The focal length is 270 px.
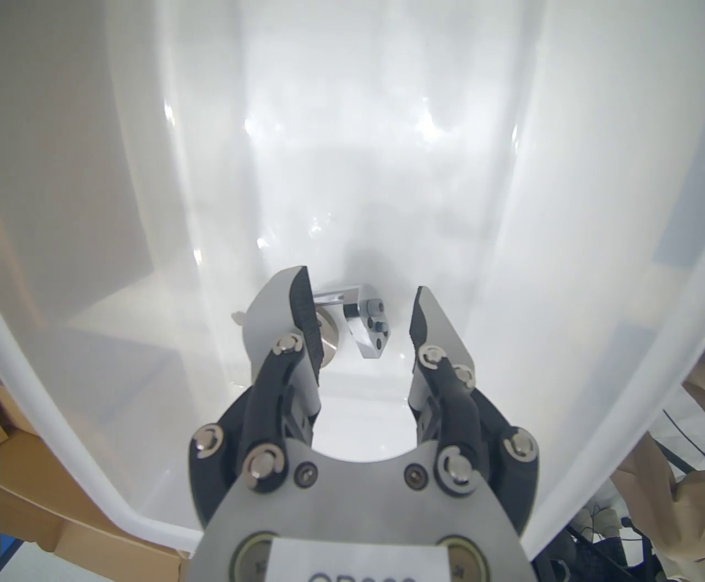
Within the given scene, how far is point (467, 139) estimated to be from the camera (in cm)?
11.5

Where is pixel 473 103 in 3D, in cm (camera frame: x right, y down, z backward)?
(5.3, -8.1, -10.9)

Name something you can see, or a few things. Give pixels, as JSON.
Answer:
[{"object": "translucent white plastic bin", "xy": [556, 265]}]

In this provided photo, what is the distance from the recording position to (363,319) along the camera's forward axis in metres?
0.136

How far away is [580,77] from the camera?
0.320 ft

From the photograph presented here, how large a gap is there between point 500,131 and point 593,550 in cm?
190.4

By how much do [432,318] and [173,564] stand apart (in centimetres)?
35.7

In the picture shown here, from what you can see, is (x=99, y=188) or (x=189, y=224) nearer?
(x=99, y=188)

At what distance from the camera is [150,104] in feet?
0.387

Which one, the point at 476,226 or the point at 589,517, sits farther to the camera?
the point at 589,517

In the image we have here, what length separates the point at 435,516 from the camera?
0.053 metres

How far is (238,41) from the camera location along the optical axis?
0.344ft

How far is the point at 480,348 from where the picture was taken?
0.165m

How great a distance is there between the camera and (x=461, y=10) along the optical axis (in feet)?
0.307

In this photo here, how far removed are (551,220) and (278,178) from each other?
0.448 feet

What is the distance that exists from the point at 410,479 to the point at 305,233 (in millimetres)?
119

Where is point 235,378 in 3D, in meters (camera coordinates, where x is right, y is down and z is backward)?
(-0.087, 0.065, -0.199)

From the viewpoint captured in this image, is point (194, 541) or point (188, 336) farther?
point (188, 336)
